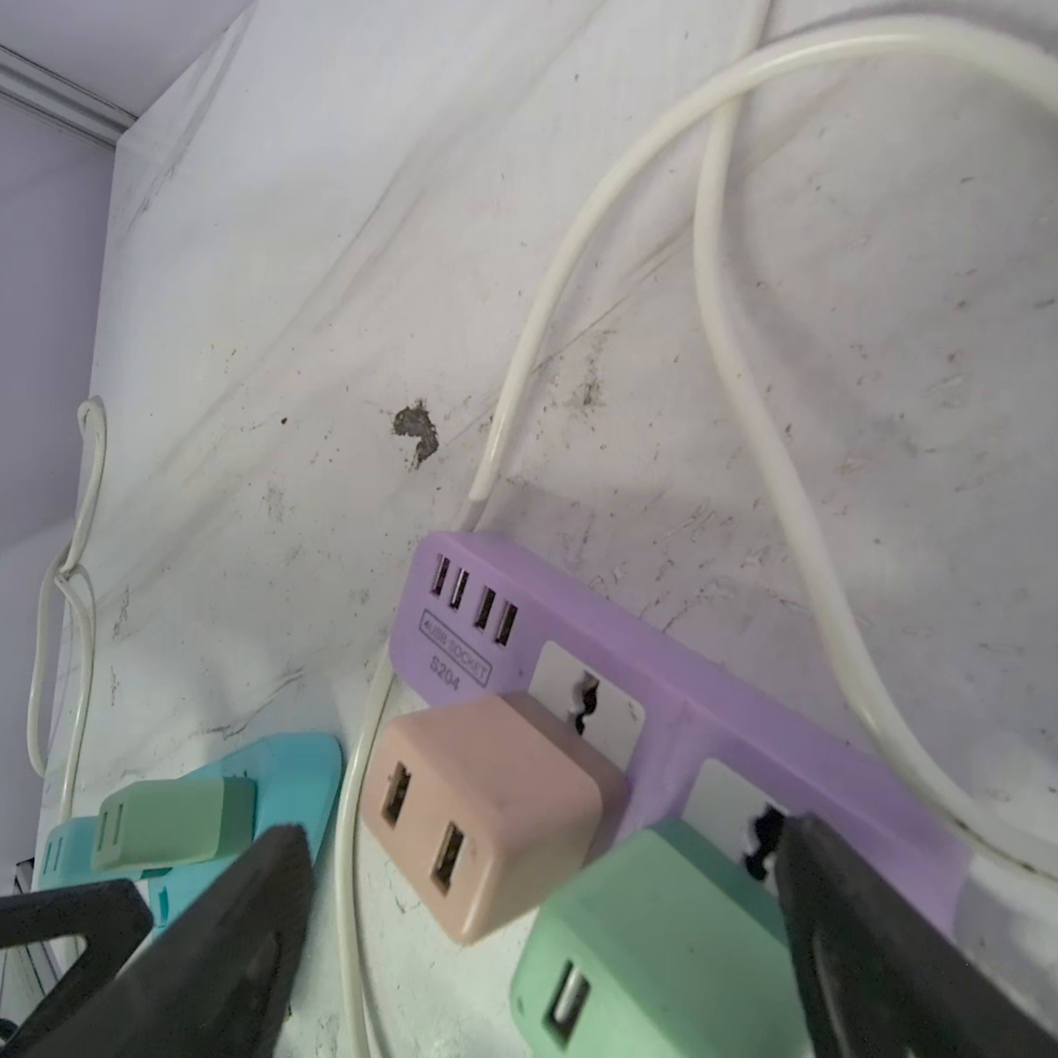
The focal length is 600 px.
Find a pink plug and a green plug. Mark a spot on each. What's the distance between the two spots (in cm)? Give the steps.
Pink plug: at (480, 816), depth ≈ 11.2 cm
Green plug: at (654, 935), depth ≈ 9.9 cm
Gap in the image plane ≈ 3.3 cm
Depth gap = 11.2 - 9.9 = 1.3 cm
Total distance = √(gap in the image plane² + depth gap²) = √(3.3² + 1.3²) = 3.5 cm
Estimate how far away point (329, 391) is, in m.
0.30
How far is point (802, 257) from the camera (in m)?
0.16
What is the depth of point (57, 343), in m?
0.60
